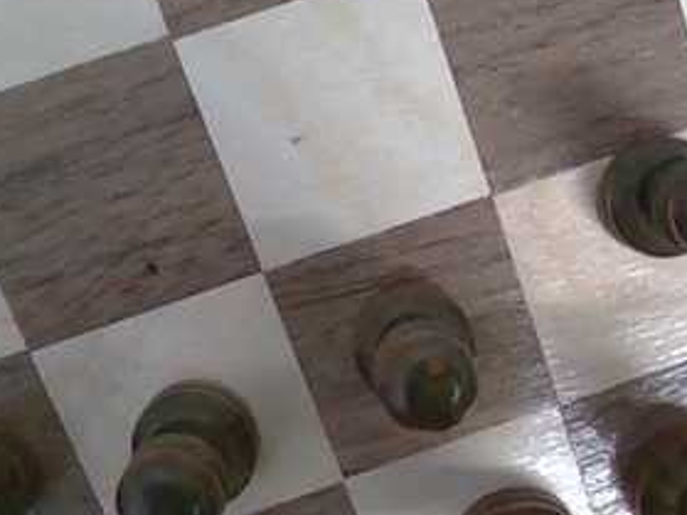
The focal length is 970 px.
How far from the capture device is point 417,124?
0.405 ft

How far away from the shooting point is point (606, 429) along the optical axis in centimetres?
12.8

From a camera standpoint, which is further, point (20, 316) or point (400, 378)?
point (20, 316)

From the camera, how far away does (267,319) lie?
0.126m

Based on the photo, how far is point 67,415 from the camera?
0.420 ft

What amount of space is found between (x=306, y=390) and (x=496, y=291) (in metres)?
0.028

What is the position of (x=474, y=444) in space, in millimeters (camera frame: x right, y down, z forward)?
(18, 25, 128)

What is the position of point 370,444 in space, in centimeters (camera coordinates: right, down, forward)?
(0.4, 2.5, 12.8)

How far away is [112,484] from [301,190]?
0.045 metres

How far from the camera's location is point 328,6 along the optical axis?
4.80 inches

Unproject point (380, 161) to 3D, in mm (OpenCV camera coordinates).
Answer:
(5, -12, 124)

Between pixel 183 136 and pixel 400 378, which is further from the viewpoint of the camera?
pixel 183 136

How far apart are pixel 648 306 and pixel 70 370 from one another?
0.247ft

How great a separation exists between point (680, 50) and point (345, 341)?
0.187 ft

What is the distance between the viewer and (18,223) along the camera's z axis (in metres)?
0.125

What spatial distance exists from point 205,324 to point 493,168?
0.041 metres

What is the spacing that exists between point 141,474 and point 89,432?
0.091 ft

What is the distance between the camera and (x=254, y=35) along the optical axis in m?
0.122

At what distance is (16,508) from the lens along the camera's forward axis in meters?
0.123

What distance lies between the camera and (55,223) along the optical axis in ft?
0.411
